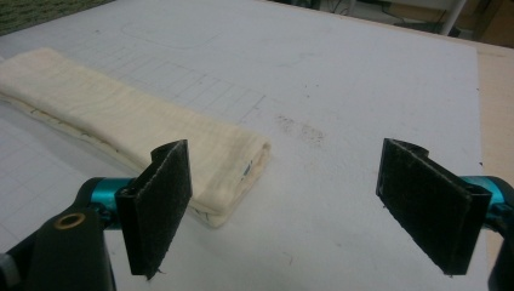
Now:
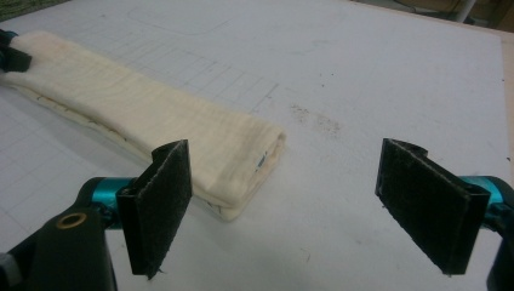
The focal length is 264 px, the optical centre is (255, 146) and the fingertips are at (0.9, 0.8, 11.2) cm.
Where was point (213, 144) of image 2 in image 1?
[202, 155]
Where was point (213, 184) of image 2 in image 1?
[202, 193]
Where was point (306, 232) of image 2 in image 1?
[289, 236]
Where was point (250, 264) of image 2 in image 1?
[236, 268]
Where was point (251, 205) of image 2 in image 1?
[237, 212]
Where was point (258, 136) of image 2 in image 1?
[244, 146]
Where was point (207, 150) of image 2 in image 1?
[196, 161]
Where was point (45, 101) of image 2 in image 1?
[39, 114]
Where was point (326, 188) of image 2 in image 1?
[309, 194]
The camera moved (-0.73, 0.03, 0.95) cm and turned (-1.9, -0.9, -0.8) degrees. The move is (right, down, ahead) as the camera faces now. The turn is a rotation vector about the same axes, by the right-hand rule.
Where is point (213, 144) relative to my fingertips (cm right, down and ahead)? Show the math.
In image 1: (202, 155)
Lens distortion: small
Corrected for the turn = (202, 155) rotated by (1.9, 0.9, 0.8) degrees = (206, 146)
Parallax in x = 206 − 213 = -7 px, too small to triangulate
Depth ≈ 19.1 cm
Right of the camera = (x − centre x) × depth ÷ focal length = (213 − 255) × 19.1 ÷ 264 = -3.0 cm
Down from the camera = (y − centre y) × depth ÷ focal length = (144 − 146) × 19.1 ÷ 264 = -0.1 cm
Offset = (right, down, depth) − fingertips = (-3.0, -0.1, 19.1) − (0.9, 0.8, 11.2) = (-3.9, -0.9, 7.9) cm
Would closing now pinch that exact spot? no
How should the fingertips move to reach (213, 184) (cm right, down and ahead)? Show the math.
In image 1: (202, 193)
Lens distortion: small
Corrected for the turn = (202, 193) rotated by (1.9, 0.9, 0.8) degrees = (206, 183)
Parallax in x = 206 − 213 = -7 px, too small to triangulate
Depth ≈ 16.3 cm
Right of the camera = (x − centre x) × depth ÷ focal length = (213 − 255) × 16.3 ÷ 264 = -2.6 cm
Down from the camera = (y − centre y) × depth ÷ focal length = (184 − 146) × 16.3 ÷ 264 = 2.3 cm
Offset = (right, down, depth) − fingertips = (-2.6, 2.3, 16.3) − (0.9, 0.8, 11.2) = (-3.5, 1.5, 5.1) cm
Would closing now pinch that exact spot? no
